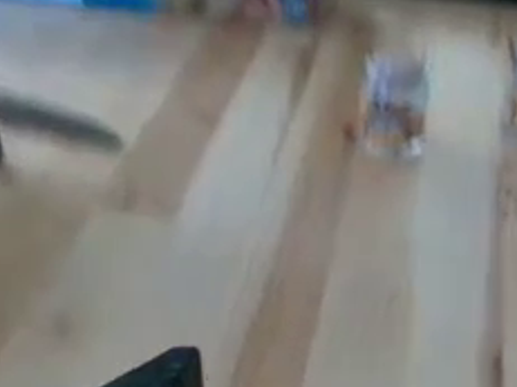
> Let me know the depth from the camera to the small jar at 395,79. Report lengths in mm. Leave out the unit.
410
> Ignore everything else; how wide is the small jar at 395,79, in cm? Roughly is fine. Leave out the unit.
4
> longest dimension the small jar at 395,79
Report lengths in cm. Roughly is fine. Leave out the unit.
6
